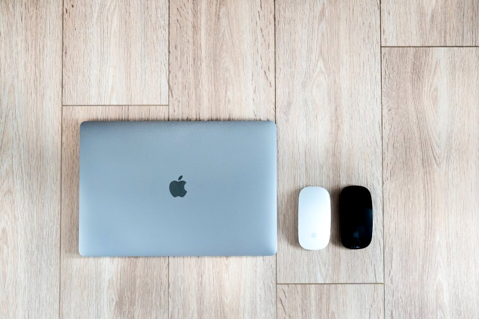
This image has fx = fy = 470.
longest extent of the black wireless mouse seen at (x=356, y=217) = 4.4 inches.
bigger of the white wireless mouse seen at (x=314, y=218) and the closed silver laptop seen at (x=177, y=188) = The closed silver laptop.
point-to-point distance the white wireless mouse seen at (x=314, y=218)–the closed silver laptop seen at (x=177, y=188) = 9.8 inches.
